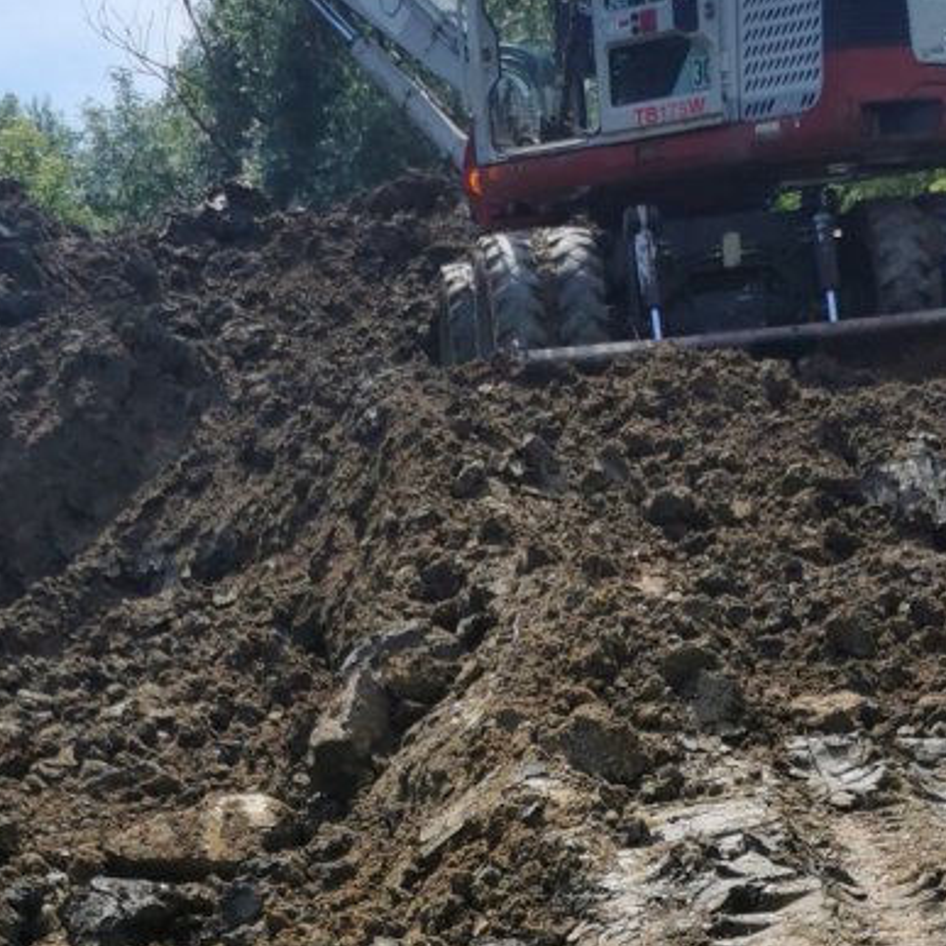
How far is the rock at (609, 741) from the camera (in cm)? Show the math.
Opposite edges: (564, 722), (645, 773)
Physical span ≈ 29.0 cm
Span in the image = sqrt((645 - 564)^2 + (773 - 722)^2) = 96 px
Focal length ≈ 2810 px
Depth = focal length * physical span / span in the image = 2810 * 29.0 / 96 = 848.9 cm
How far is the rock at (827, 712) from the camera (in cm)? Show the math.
Opposite edges: (793, 717), (877, 707)
Physical span ≈ 27.4 cm
Span in the image = sqrt((877 - 793)^2 + (717 - 707)^2) = 85 px
Depth = focal length * physical span / span in the image = 2810 * 27.4 / 85 = 905.8 cm
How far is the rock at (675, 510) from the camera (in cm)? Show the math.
Opposite edges: (644, 516), (706, 516)
Physical span ≈ 24.2 cm
Span in the image = 706 - 644 = 62 px
Depth = focal length * physical span / span in the image = 2810 * 24.2 / 62 = 1096.8 cm
